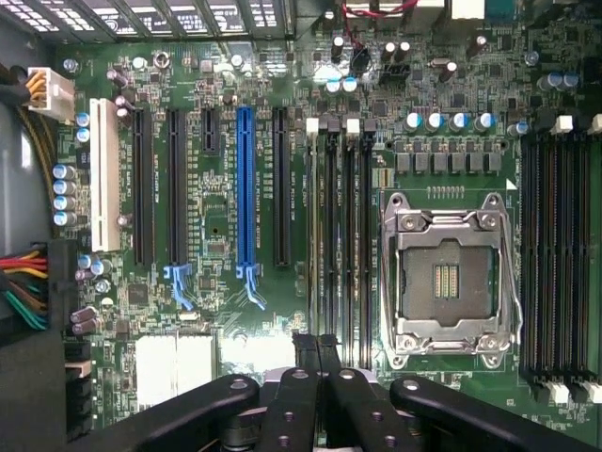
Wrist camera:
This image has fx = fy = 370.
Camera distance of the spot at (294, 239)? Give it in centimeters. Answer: roughly 21.9 centimeters
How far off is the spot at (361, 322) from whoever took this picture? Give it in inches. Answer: roughly 8.6 inches
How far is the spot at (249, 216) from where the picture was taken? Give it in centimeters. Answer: roughly 21.4 centimeters
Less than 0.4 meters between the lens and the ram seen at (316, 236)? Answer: yep
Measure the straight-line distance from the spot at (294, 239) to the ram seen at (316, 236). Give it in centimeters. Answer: roughly 1.3 centimeters
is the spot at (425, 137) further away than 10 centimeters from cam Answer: yep
